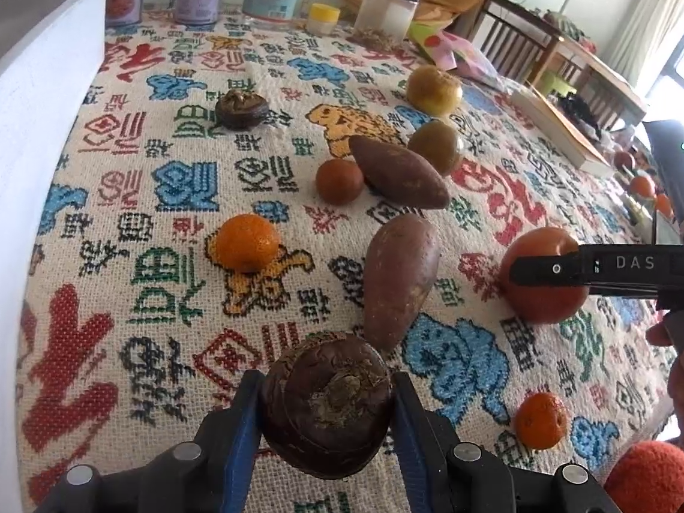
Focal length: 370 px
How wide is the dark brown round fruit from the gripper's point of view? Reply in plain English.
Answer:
The span of the dark brown round fruit from edge to edge is 41 mm.
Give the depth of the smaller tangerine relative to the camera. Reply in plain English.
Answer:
The distance between the lens and the smaller tangerine is 167 mm.
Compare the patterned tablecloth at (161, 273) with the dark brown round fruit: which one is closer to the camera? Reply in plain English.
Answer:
Out of the patterned tablecloth and the dark brown round fruit, closest to the camera is the dark brown round fruit.
